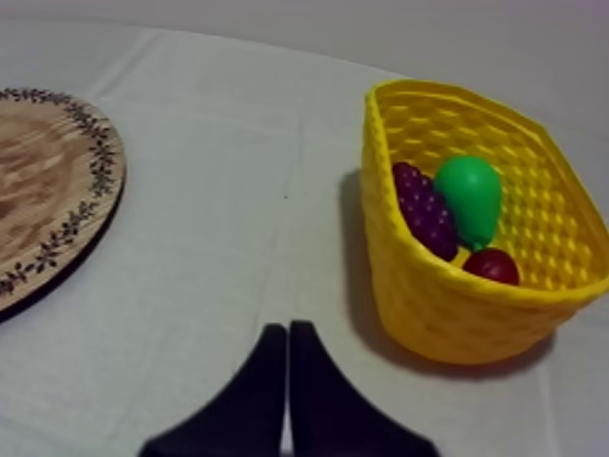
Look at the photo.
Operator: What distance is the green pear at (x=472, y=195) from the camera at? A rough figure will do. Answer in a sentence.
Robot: The distance between the lens and the green pear at (x=472, y=195) is 15 in.
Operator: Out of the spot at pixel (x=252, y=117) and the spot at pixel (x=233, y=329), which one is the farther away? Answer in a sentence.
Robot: Of the pair the spot at pixel (x=252, y=117) and the spot at pixel (x=233, y=329), the one farther out is the spot at pixel (x=252, y=117).
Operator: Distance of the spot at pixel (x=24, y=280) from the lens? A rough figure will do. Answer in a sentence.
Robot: The spot at pixel (x=24, y=280) appears at a camera distance of 11 in.
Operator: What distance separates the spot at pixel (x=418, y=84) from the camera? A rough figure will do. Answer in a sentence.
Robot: The spot at pixel (x=418, y=84) appears at a camera distance of 15 in.
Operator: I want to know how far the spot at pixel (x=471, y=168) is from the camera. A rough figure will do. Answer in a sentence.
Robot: In camera coordinates, the spot at pixel (x=471, y=168) has a depth of 15 in.
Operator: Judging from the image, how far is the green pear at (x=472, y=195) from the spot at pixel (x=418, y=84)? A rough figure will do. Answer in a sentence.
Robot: A string stretched from the green pear at (x=472, y=195) to the spot at pixel (x=418, y=84) would measure 4 in.
